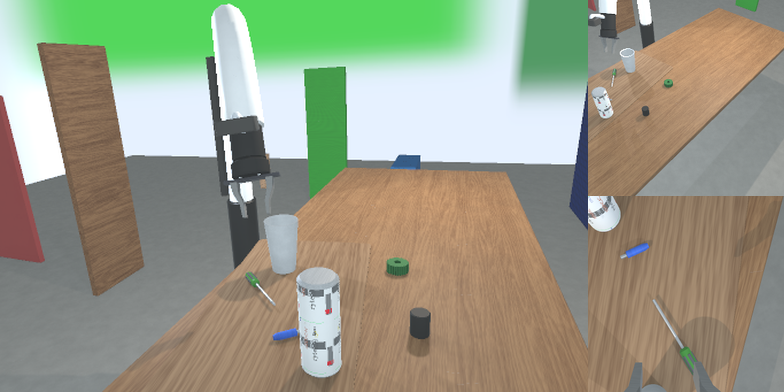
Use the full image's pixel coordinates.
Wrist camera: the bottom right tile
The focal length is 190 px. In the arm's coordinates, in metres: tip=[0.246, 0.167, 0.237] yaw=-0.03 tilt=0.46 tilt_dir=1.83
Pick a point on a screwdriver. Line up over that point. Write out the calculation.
Screwdriver: pixel (684, 350)
Spot straight below the gripper: (674, 347)
Error right in the picture ≈ 0.014 m
Error up in the picture ≈ -0.004 m
Picture right, in the arm's axes = (cos(yaw), sin(yaw)) = (cos(-0.03), sin(-0.03)) = (1.000, -0.030)
Picture up, in the arm's axes = (-sin(yaw), cos(yaw)) = (0.030, 1.000)
Move = error right × picture right + error up × picture up = 0.014 × (1.000, -0.030) + (-0.004) × (0.030, 1.000) = (0.014, -0.004) m
Goal = tip + move = (0.246, 0.167) + (0.014, -0.004) = (0.260, 0.163) m
Distance to move = √(0.014² + (-0.004)²) = 0.015 m
Lined up to begin with (within 0.02 m)? 0.015 < 0.02, so yes
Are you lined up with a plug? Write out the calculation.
Plug: pixel (635, 251)
Spot straight below the gripper: (674, 347)
Error right in the picture ≈ -0.055 m
Error up in the picture ≈ 0.144 m
Picture right, in the arm's axes = (cos(yaw), sin(yaw)) = (cos(-0.03), sin(-0.03)) = (1.000, -0.030)
Picture up, in the arm's axes = (-sin(yaw), cos(yaw)) = (0.030, 1.000)
Move = error right × picture right + error up × picture up = -0.055 × (1.000, -0.030) + 0.144 × (0.030, 1.000) = (-0.051, 0.146) m
Goal = tip + move = (0.246, 0.167) + (-0.051, 0.146) = (0.195, 0.313) m
Distance to move = √((-0.051)² + 0.146²) = 0.155 m
Lined up (within 0.02 m)? 0.155 ≥ 0.02, so no
